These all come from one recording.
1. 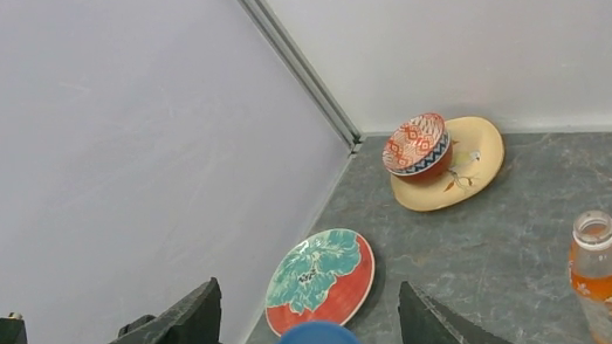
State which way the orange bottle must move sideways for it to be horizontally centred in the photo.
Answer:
left
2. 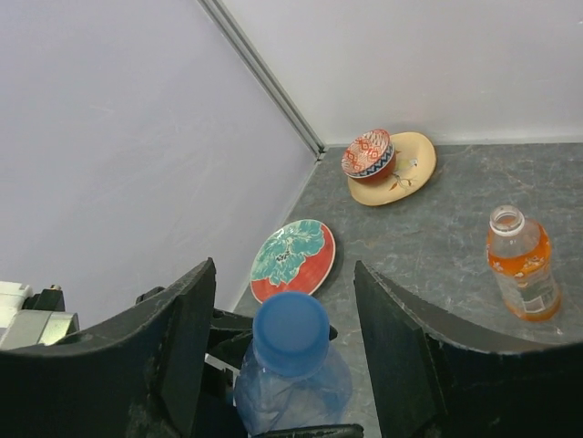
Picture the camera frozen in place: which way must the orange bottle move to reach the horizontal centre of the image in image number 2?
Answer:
left
